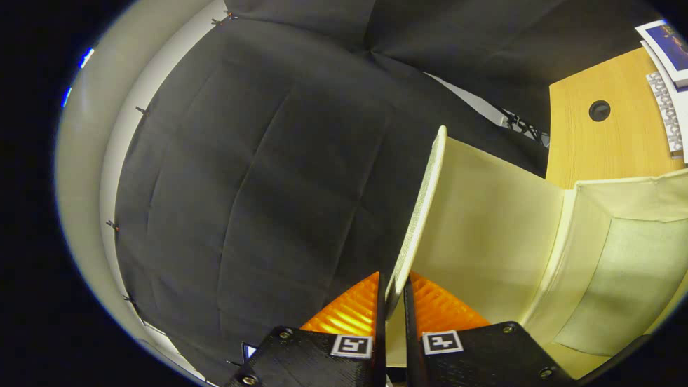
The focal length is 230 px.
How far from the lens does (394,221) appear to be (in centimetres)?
65.1

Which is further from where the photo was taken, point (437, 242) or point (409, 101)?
point (409, 101)

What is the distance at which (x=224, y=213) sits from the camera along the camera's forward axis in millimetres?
636

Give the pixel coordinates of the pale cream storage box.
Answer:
[630, 250]

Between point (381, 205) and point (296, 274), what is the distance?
36.2 centimetres

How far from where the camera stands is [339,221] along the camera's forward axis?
25.59 inches

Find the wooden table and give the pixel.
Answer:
(609, 145)

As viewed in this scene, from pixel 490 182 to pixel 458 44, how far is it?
50.9 cm

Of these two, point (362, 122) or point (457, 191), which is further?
point (362, 122)

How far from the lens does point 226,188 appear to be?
637 mm

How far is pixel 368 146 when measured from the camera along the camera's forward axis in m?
0.63

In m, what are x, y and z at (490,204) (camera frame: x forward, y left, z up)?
(0.163, -0.123, -0.013)

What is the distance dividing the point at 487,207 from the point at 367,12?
60.6 centimetres

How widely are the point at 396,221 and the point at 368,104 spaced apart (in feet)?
1.33

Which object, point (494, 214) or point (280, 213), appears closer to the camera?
point (494, 214)

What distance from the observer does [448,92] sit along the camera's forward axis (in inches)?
23.71

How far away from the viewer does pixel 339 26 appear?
487mm

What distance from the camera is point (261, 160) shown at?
2.097 ft

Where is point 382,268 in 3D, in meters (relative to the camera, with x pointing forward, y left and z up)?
(0.657, -0.109, -0.266)
